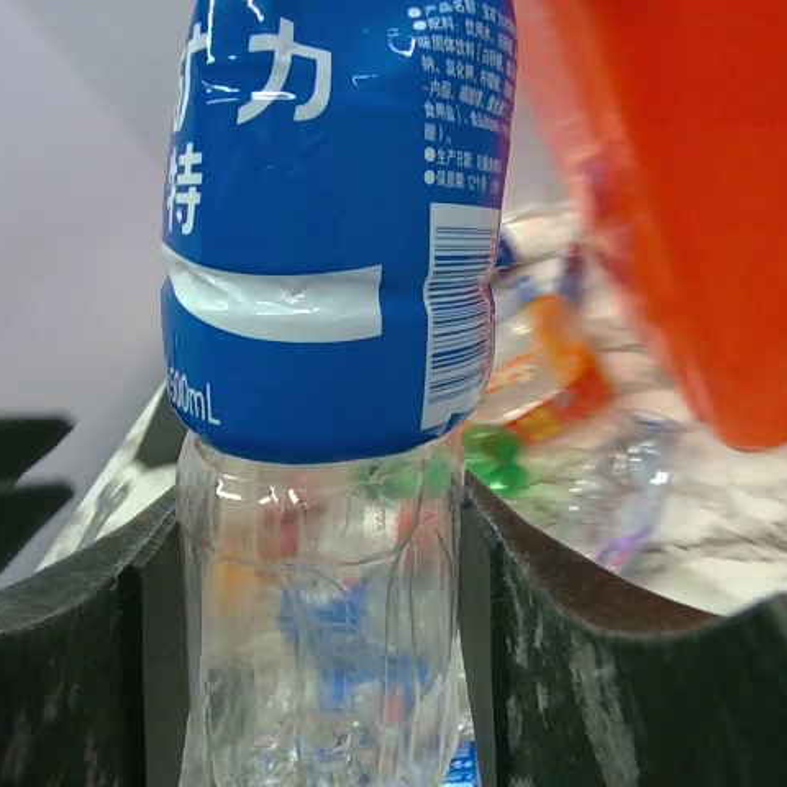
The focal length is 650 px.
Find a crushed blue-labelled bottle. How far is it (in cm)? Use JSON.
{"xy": [335, 172], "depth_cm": 8.4}
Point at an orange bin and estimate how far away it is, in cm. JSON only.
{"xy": [714, 130], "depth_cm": 27.5}
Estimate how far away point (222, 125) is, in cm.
8.5
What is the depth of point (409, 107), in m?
0.08
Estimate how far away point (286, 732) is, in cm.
11.8
